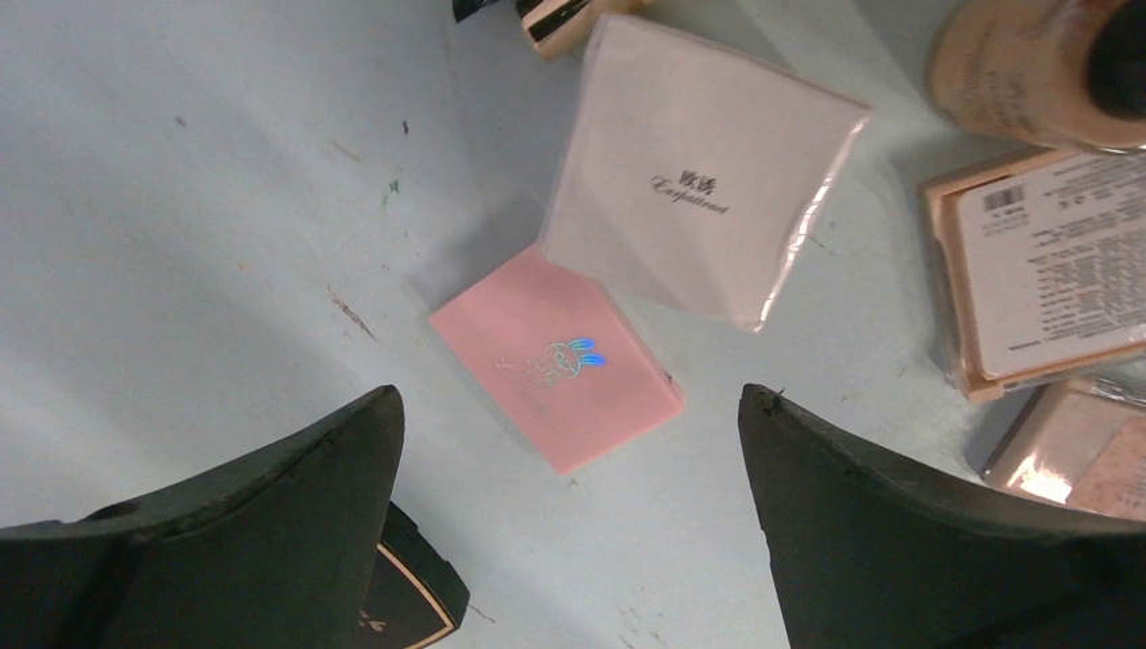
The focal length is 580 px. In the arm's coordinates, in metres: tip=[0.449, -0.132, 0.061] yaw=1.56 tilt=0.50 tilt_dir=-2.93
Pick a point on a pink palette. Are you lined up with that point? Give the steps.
Pink palette: at (535, 327)
Going straight down, the gripper lands at: (585, 336)
Offset right in the picture ~ -0.016 m
Offset up in the picture ~ 0.002 m
Picture right, in the arm's axes = (cos(yaw), sin(yaw)) = (cos(1.56), sin(1.56)) = (0.011, 1.000)
Picture up, in the arm's axes = (-sin(yaw), cos(yaw)) = (-1.000, 0.011)
Move = offset right * picture right + offset up * picture up = -0.016 * (0.011, 1.000) + 0.002 * (-1.000, 0.011) = (-0.002, -0.016) m
Target = tip + move = (0.449, -0.132) + (-0.002, -0.016) = (0.447, -0.148) m
Length of the move = sqrt((-0.002)**2 + (-0.016)**2) = 0.016 m
Lined up (within 0.02 m)? 0.016 < 0.02, so yes
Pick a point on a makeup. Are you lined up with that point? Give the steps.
Makeup: at (1037, 212)
Going straight down, the gripper lands at: (585, 336)
Offset right in the picture ~ 0.122 m
Offset up in the picture ~ 0.041 m
Picture right, in the arm's axes = (cos(yaw), sin(yaw)) = (cos(1.56), sin(1.56)) = (0.011, 1.000)
Picture up, in the arm's axes = (-sin(yaw), cos(yaw)) = (-1.000, 0.011)
Move = offset right * picture right + offset up * picture up = 0.122 * (0.011, 1.000) + 0.041 * (-1.000, 0.011) = (-0.040, 0.122) m
Target = tip + move = (0.449, -0.132) + (-0.040, 0.122) = (0.409, -0.010) m
Length of the move = sqrt((-0.040)**2 + 0.122**2) = 0.128 m
Lined up (within 0.02 m)? 0.128 >= 0.02, so no
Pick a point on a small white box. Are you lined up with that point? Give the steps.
Small white box: at (710, 142)
Going straight down, the gripper lands at: (585, 336)
Offset right in the picture ~ 0.031 m
Offset up in the picture ~ 0.062 m
Picture right, in the arm's axes = (cos(yaw), sin(yaw)) = (cos(1.56), sin(1.56)) = (0.011, 1.000)
Picture up, in the arm's axes = (-sin(yaw), cos(yaw)) = (-1.000, 0.011)
Move = offset right * picture right + offset up * picture up = 0.031 * (0.011, 1.000) + 0.062 * (-1.000, 0.011) = (-0.062, 0.032) m
Target = tip + move = (0.449, -0.132) + (-0.062, 0.032) = (0.387, -0.100) m
Length of the move = sqrt((-0.062)**2 + 0.032**2) = 0.070 m
Lined up (within 0.02 m)? 0.070 >= 0.02, so no
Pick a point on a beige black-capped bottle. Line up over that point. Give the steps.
Beige black-capped bottle: at (1037, 80)
Going straight down, the gripper lands at: (585, 336)
Offset right in the picture ~ 0.092 m
Offset up in the picture ~ 0.074 m
Picture right, in the arm's axes = (cos(yaw), sin(yaw)) = (cos(1.56), sin(1.56)) = (0.011, 1.000)
Picture up, in the arm's axes = (-sin(yaw), cos(yaw)) = (-1.000, 0.011)
Move = offset right * picture right + offset up * picture up = 0.092 * (0.011, 1.000) + 0.074 * (-1.000, 0.011) = (-0.073, 0.093) m
Target = tip + move = (0.449, -0.132) + (-0.073, 0.093) = (0.376, -0.039) m
Length of the move = sqrt((-0.073)**2 + 0.093**2) = 0.118 m
Already lined up (within 0.02 m)? 0.118 >= 0.02, so no
